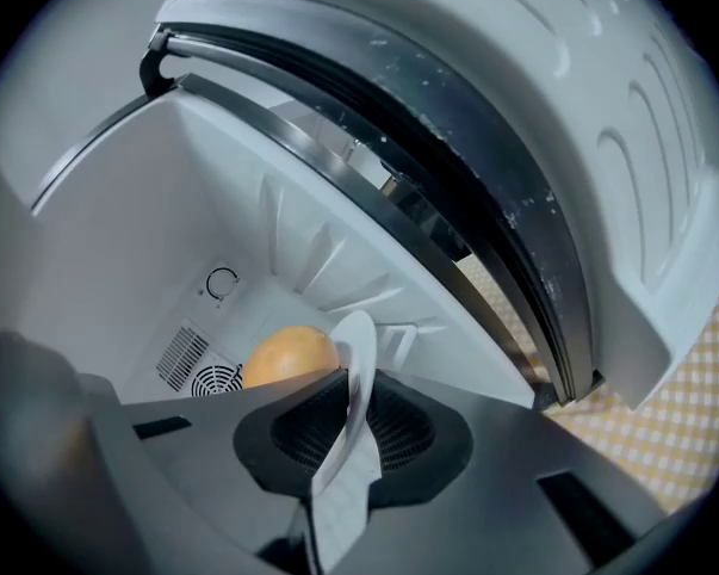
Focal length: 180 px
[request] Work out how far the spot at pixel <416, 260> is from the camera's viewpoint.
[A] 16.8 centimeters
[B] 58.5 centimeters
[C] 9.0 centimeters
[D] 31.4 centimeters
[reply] C
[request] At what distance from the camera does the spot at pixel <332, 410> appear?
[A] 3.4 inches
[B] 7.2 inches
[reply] A
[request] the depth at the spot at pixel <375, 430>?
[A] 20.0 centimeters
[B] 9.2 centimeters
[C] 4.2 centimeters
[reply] B
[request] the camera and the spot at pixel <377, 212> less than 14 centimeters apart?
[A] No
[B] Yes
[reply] B
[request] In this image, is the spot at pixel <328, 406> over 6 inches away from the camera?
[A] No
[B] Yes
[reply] A
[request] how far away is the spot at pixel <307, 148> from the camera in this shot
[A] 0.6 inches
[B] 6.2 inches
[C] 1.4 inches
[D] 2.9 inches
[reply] D
